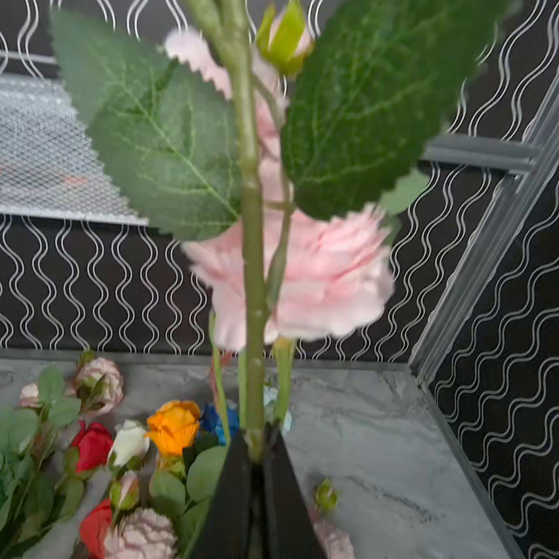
<question>Which direction, left or right in the image, do you nudge the pink bloom at pixel x=337, y=285 to move it farther from the red bloom at pixel x=97, y=524?</question>
<answer>right</answer>
<question>Dragging a cursor across the photo from the right edge to the left edge, which would it pass first, the red bloom at pixel x=97, y=524 or the pink bloom at pixel x=337, y=285?</question>
<answer>the pink bloom</answer>
